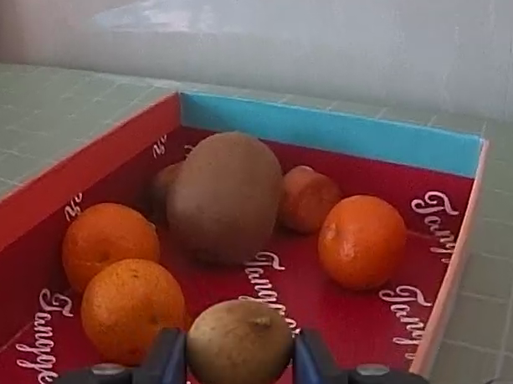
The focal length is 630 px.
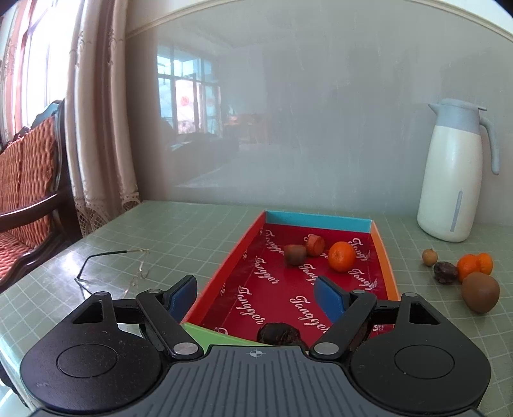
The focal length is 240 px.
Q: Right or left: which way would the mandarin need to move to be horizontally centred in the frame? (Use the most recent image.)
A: Left.
